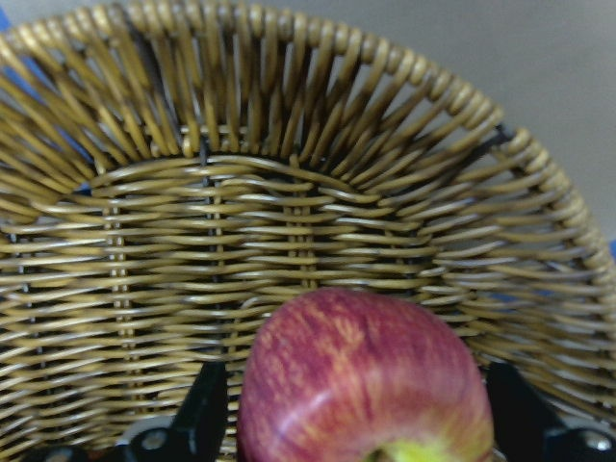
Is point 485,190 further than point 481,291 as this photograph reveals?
No

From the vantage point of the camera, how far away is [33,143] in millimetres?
137

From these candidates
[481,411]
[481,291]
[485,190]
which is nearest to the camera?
[481,411]

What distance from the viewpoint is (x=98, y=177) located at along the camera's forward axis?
0.152 meters

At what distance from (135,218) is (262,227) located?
0.144 ft

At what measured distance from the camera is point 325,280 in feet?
0.539

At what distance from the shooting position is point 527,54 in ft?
0.492

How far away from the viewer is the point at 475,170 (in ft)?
0.450

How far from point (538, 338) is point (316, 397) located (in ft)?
0.316

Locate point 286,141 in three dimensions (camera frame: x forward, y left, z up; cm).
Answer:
(15.3, 0.9, 3.0)

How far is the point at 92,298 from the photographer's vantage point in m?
0.159

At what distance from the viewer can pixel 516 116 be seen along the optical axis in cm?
15.5

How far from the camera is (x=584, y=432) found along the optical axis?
107mm

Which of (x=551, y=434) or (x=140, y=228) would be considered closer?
(x=551, y=434)

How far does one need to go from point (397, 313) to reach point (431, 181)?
5.8 centimetres

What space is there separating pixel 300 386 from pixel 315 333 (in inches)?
0.48

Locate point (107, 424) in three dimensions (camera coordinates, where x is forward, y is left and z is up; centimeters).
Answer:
(17.0, 7.9, -7.5)

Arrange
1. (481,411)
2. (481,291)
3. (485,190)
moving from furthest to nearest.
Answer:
(481,291) → (485,190) → (481,411)

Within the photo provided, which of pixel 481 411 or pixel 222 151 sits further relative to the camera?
pixel 222 151

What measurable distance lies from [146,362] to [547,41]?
0.181 m

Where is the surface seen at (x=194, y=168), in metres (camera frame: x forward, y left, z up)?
(0.153, 0.040, 0.021)

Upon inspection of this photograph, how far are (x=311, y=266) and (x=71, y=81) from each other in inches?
3.75

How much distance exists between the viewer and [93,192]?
0.500 ft
